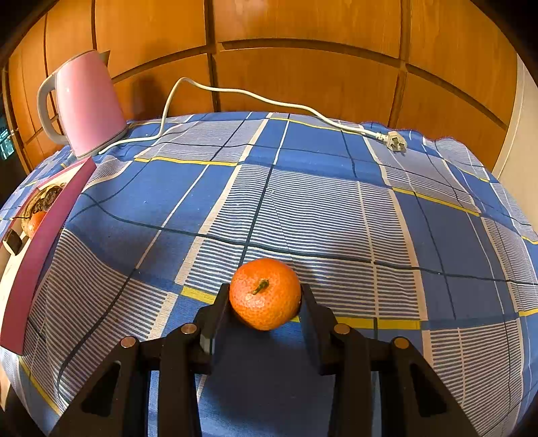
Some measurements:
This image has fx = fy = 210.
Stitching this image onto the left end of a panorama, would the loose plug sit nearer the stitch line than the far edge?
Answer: yes
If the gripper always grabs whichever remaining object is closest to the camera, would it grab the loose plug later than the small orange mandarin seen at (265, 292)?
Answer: yes
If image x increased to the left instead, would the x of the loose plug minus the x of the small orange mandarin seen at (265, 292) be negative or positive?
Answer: negative
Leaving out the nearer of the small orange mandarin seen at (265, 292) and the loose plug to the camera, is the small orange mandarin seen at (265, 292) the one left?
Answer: no
